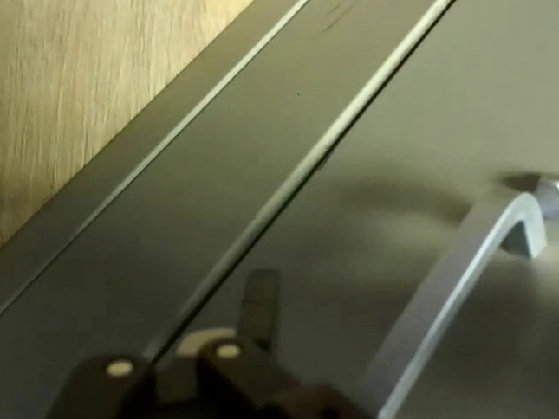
Estimate the true distance between the point at (165, 333) and the point at (341, 321).
Options: 2.5 in | 1.8 in | 3.5 in
2.5 in
Nearer to camera: the point at (177, 209), or the point at (165, 333)?
Options: the point at (165, 333) | the point at (177, 209)
the point at (165, 333)
Say the depth of the point at (484, 170).
Options: 11.9 in | 8.4 in
8.4 in
Tell me the distance from the camera to the point at (81, 293).
Options: 5.3 in | 10.0 in | 2.8 in | 1.5 in
10.0 in
Estimate how far from the lens the point at (429, 132) is.
Options: 9.4 in | 5.2 in
9.4 in
Between the point at (429, 132) and the point at (81, 293), what's the distance?
Options: 9.0 in | 5.9 in | 2.5 in | 3.8 in
5.9 in
distance from camera to the point at (341, 321)?
Options: 7.6 in | 4.2 in
7.6 in
Let me know the depth of the point at (263, 207).
Options: 4.9 in | 2.5 in | 9.5 in
9.5 in
